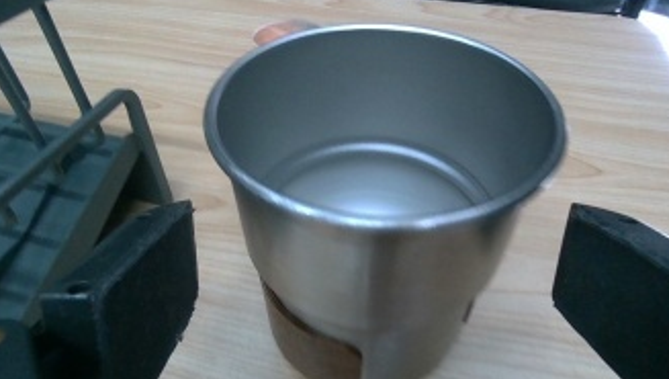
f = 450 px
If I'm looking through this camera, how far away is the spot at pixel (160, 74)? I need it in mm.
The spot at pixel (160, 74) sits about 278 millimeters away.

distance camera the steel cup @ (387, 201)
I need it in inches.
It's 5.4 inches away.

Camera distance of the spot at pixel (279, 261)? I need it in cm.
About 9.4 centimeters from the camera.

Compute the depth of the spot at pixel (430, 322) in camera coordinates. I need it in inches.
It's 4.0 inches away.

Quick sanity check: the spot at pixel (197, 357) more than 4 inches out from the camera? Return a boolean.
True

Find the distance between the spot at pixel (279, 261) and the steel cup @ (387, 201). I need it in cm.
Roughly 5.3 centimeters in a straight line.

